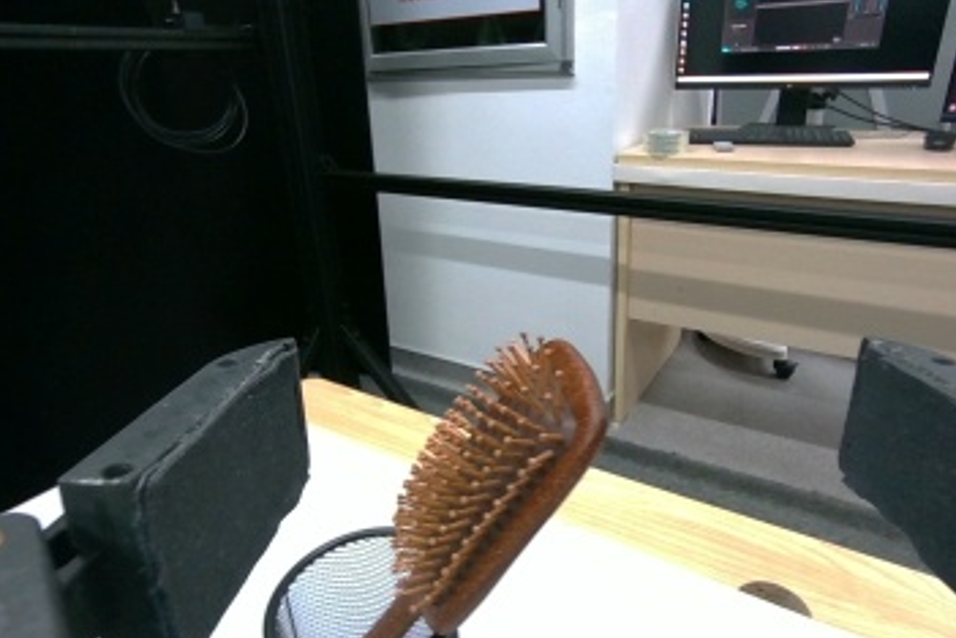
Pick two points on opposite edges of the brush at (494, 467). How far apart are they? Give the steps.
True size ≈ 12.1 cm
Endpoints: (398, 588), (582, 358)
Apparent size = √((582 - 398)² + (588 - 358)²) = 295 px
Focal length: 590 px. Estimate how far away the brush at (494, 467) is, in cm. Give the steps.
Depth = focal length × true size / apparent size = 590 × 12.1 / 295 = 24.2 cm
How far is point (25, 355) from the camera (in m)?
1.169
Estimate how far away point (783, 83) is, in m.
1.486
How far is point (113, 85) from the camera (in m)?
1.210
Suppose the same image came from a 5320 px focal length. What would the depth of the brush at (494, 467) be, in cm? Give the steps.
Depth = focal length × true size / apparent size = 5320 × 12.1 / 295 = 218.2 cm
